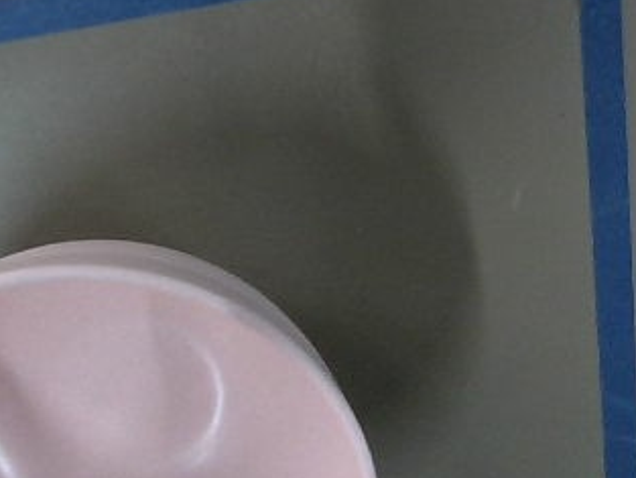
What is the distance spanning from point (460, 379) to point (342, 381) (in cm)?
3.1

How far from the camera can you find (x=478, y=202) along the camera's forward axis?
0.759 ft

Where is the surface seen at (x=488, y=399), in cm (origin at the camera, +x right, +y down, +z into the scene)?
(4.5, 4.2, 25.3)

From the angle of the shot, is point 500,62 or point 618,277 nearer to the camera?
point 500,62

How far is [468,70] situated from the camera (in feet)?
0.719

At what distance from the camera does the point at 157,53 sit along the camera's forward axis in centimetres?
21.3

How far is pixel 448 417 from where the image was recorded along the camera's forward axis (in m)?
0.254

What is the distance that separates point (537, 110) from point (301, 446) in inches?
3.83

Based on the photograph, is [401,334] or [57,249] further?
[401,334]

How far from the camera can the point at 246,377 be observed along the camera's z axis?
0.233 metres

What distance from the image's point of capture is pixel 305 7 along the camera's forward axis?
8.32 inches

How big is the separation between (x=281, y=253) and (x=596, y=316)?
0.083m

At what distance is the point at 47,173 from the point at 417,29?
0.093 m

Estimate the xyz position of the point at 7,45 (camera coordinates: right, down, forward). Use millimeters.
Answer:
(-70, -44, 210)

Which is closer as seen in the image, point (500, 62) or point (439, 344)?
point (500, 62)

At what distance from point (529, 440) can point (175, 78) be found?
13.5cm

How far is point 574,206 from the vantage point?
0.766 ft

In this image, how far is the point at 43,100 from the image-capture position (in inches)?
8.48

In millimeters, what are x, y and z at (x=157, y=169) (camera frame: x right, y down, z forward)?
(-38, -16, 223)

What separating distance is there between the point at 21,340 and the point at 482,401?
4.73 inches

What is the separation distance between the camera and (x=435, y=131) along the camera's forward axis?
0.735ft
